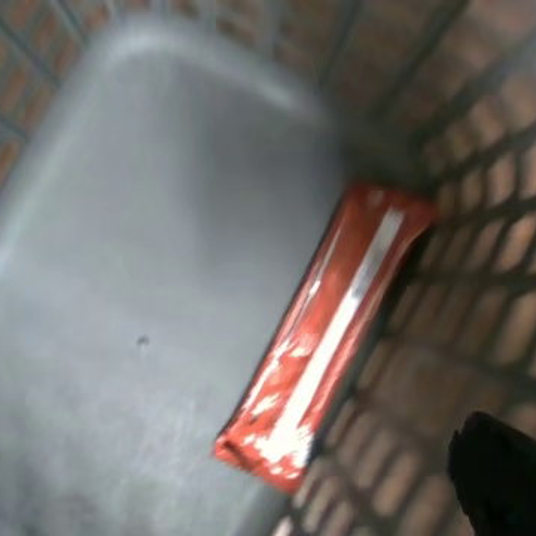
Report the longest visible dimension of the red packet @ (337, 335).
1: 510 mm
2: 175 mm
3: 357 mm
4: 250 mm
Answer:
2: 175 mm
